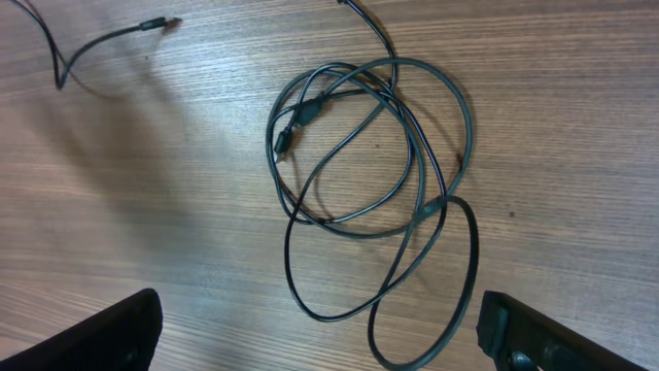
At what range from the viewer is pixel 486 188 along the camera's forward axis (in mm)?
243

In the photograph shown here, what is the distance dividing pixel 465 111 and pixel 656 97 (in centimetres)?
10.9

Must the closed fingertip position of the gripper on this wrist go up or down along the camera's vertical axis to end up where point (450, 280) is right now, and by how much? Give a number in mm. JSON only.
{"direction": "down", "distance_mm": 42}

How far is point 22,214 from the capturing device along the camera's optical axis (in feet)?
1.28

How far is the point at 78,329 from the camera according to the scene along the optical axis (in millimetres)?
67

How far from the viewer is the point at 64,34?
1.037 feet

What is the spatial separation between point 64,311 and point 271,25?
1.399 ft

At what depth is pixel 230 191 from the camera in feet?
1.00

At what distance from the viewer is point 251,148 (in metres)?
0.29

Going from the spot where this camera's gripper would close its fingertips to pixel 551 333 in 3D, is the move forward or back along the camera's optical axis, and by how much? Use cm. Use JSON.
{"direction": "back", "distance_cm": 2.6}

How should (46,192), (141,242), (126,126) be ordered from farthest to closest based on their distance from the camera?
(46,192) → (141,242) → (126,126)

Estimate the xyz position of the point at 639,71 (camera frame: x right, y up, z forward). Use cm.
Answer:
(19.3, 6.9, 20.3)

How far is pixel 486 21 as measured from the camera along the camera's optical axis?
219 mm

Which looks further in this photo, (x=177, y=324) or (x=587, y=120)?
(x=177, y=324)

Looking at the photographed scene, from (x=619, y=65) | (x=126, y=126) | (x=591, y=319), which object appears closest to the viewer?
(x=619, y=65)

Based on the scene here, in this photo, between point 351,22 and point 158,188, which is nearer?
point 351,22

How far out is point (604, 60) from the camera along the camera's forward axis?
0.21 m

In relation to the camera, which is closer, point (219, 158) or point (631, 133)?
point (631, 133)

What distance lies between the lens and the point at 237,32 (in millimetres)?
268

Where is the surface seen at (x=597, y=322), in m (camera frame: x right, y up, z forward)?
(0.199, -0.101, 0.243)

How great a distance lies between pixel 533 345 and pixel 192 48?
0.30m

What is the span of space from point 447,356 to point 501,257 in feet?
0.33

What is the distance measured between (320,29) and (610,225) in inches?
9.71

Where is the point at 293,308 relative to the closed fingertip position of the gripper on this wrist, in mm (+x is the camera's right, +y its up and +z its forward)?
(-30, -82, 219)

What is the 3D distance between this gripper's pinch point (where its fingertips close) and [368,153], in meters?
0.18

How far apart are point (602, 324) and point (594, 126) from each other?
14.5cm

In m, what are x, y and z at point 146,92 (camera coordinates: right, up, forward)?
(-0.165, 0.085, 0.305)
